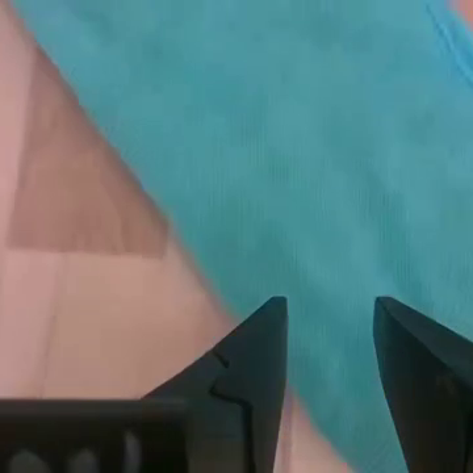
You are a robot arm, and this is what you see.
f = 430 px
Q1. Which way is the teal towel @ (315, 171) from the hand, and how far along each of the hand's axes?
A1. Left by 2 mm, up by 24 mm, forward by 57 mm.

